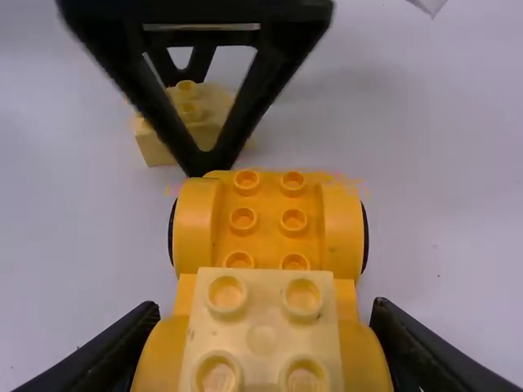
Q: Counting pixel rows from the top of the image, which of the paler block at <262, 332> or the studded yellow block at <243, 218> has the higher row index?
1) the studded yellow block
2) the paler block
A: 2
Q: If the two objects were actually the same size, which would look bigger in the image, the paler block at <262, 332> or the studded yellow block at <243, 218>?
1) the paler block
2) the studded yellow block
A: 1
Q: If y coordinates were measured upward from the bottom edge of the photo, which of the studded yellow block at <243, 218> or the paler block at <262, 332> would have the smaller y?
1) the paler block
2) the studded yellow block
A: 1
